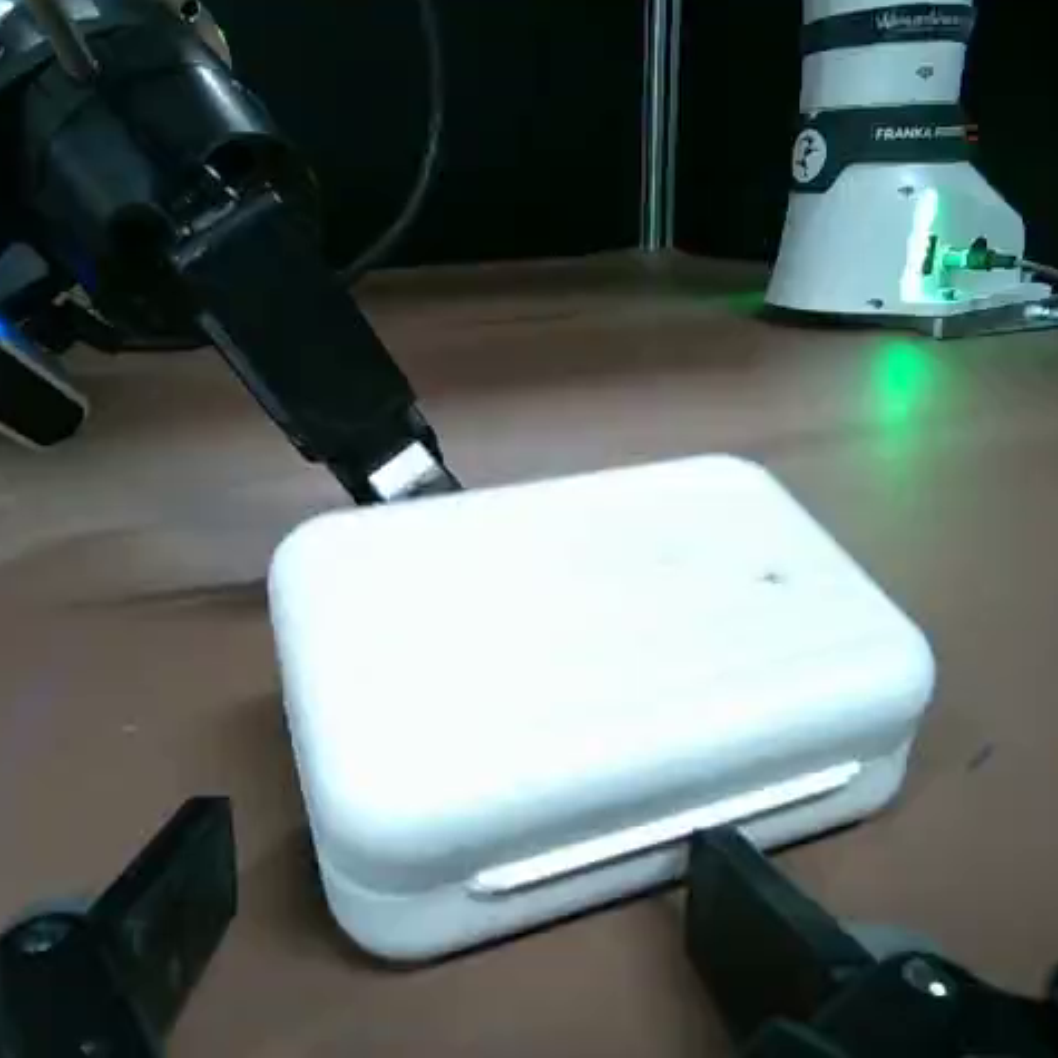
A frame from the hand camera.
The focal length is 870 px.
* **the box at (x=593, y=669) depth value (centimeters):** 14
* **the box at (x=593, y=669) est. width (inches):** 4
